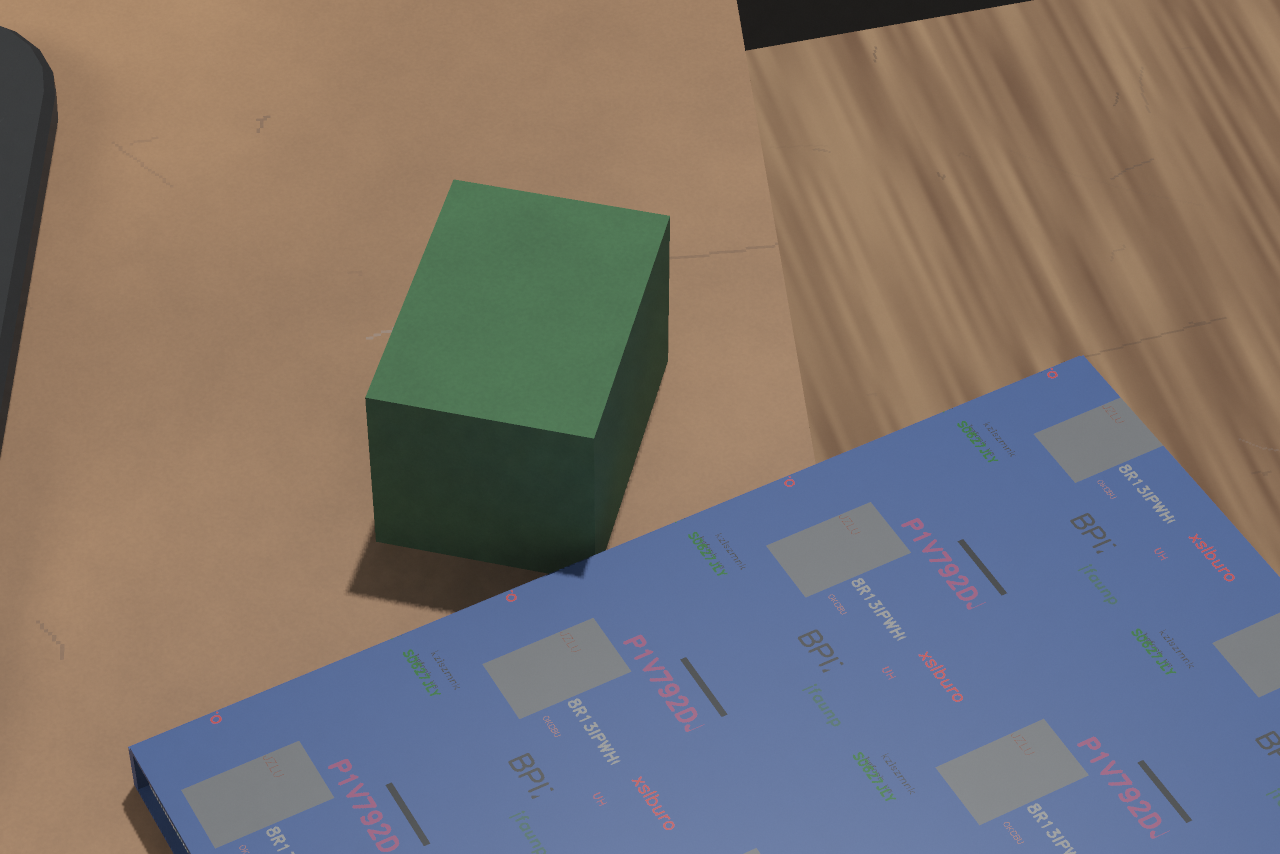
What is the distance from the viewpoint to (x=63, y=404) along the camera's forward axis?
690mm

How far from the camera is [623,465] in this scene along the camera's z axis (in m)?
0.668

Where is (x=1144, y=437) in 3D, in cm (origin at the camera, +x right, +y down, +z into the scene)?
(9.3, 0.2, 66.9)

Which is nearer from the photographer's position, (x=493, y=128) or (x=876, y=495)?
(x=876, y=495)

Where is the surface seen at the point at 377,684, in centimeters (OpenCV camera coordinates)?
(-4.6, 4.5, 62.9)

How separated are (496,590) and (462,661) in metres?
0.029

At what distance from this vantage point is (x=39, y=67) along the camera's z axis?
29.20 inches

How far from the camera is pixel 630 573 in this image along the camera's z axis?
2.120 feet

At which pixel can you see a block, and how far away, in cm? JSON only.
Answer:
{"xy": [519, 378], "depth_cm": 64.2}

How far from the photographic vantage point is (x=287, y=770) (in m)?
0.616

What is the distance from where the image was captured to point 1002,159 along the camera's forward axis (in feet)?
2.424

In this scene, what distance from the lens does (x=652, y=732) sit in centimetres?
62.2

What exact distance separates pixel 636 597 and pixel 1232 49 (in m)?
0.206

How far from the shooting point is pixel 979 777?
2.018 ft

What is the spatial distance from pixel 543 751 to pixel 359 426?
95 mm

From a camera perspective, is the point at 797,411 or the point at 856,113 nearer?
the point at 797,411

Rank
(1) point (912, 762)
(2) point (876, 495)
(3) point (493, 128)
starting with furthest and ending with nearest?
(3) point (493, 128), (2) point (876, 495), (1) point (912, 762)
